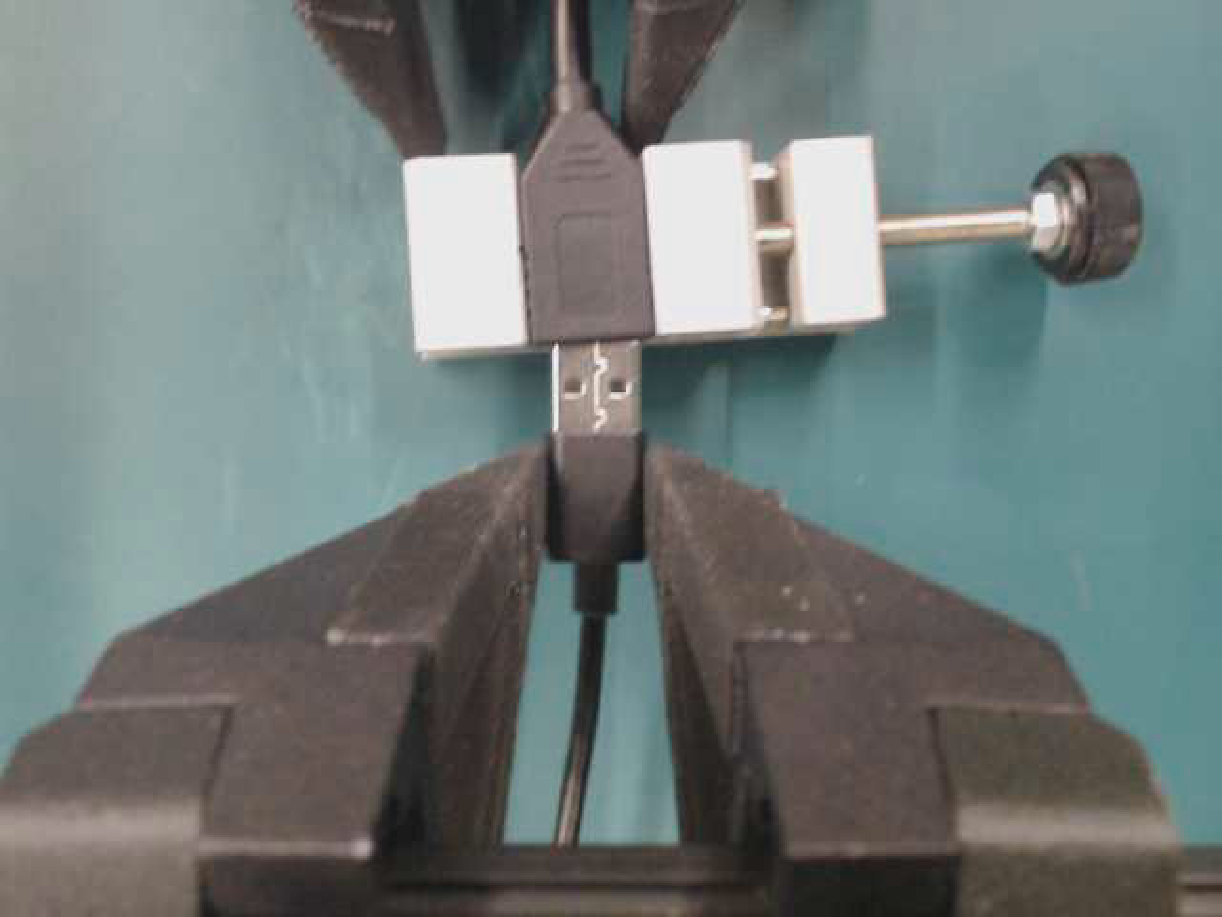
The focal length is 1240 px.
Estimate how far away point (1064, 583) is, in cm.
18.9
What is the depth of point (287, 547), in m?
0.184
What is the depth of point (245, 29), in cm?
17.9
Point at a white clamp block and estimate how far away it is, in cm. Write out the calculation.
Location: (829, 186)
Endpoints: (823, 140), (839, 329)
Size in pixels = sqrt((839 - 823)**2 + (329 - 140)**2) = 190 px
True size ~ 2.5 cm
Distance = focal length * true size / size in pixels = 1240 * 2.5 / 190 = 16.3 cm
